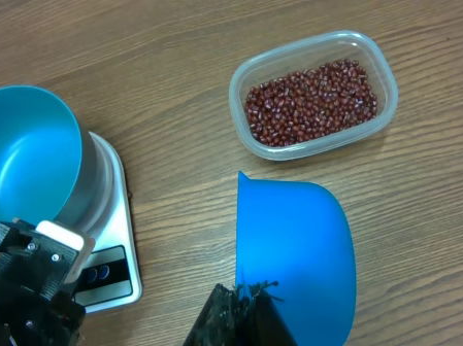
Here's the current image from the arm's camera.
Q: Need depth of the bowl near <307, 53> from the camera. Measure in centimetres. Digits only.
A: 35.4
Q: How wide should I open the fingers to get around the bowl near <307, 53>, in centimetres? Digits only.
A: 16.1
